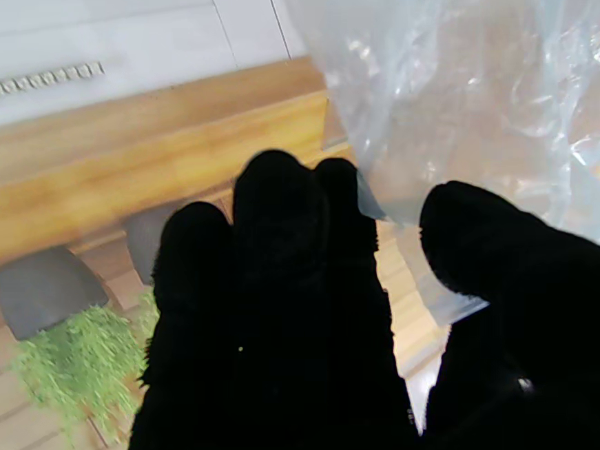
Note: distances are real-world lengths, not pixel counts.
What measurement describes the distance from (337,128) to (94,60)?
0.642 ft

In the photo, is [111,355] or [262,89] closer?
[111,355]

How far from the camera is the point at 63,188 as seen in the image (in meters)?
0.278

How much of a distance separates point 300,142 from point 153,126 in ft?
0.391

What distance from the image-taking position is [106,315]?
0.950 feet

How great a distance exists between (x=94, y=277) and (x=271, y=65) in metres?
0.218

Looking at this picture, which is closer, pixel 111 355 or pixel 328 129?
pixel 111 355

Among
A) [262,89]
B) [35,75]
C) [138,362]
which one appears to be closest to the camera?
[35,75]

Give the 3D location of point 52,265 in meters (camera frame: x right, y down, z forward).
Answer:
(-0.167, 0.028, 0.278)

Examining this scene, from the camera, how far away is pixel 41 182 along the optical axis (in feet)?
0.895

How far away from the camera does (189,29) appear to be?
30.0 centimetres

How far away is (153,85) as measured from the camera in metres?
0.295

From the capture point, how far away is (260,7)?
0.322m

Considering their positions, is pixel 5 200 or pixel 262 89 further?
pixel 262 89

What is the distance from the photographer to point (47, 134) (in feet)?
0.891

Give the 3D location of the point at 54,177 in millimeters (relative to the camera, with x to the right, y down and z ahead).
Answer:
(-163, -32, 275)

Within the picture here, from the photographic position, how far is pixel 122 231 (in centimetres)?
29.4

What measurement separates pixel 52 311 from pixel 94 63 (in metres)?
0.172

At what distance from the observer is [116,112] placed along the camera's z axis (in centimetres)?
28.7

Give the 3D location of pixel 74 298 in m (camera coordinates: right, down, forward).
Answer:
(-0.155, 0.052, 0.283)

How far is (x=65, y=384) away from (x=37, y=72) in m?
0.209

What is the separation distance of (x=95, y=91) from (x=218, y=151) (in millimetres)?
90

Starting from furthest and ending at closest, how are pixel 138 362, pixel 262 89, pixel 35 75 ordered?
pixel 262 89
pixel 138 362
pixel 35 75
